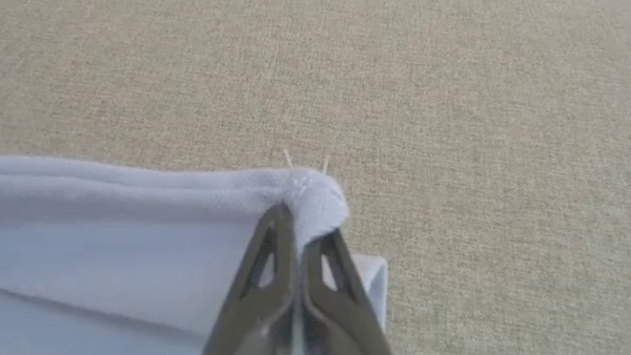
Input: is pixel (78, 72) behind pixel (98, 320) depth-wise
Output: yes
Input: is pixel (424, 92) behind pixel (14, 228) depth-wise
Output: yes
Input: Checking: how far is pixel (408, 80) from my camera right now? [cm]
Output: approx. 23.8 cm
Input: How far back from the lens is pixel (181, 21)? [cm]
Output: approx. 25.8 cm
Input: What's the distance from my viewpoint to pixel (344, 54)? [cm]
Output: approx. 24.8 cm
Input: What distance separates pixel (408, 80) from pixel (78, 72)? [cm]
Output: approx. 15.0 cm
